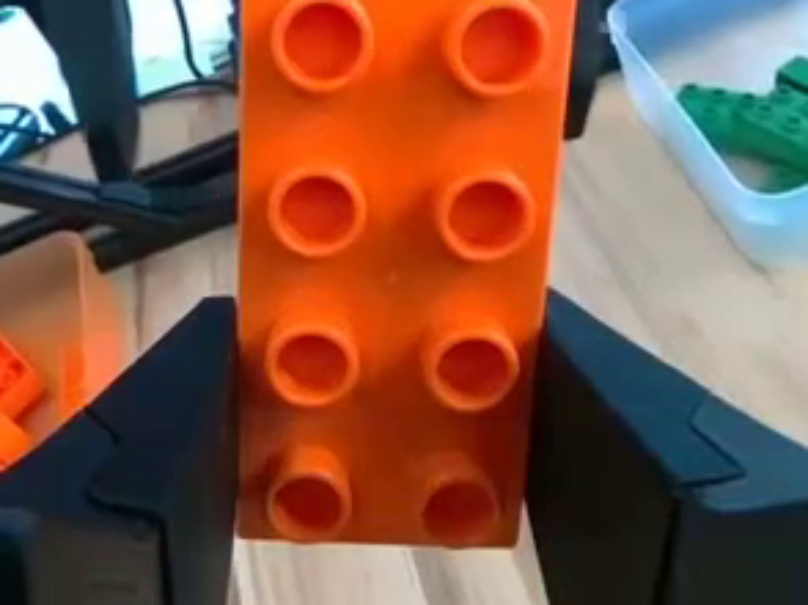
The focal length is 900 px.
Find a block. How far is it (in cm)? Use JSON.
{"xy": [402, 48], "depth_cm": 8.5}
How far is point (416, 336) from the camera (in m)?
0.091
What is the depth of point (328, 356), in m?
0.091
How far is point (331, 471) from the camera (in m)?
0.091
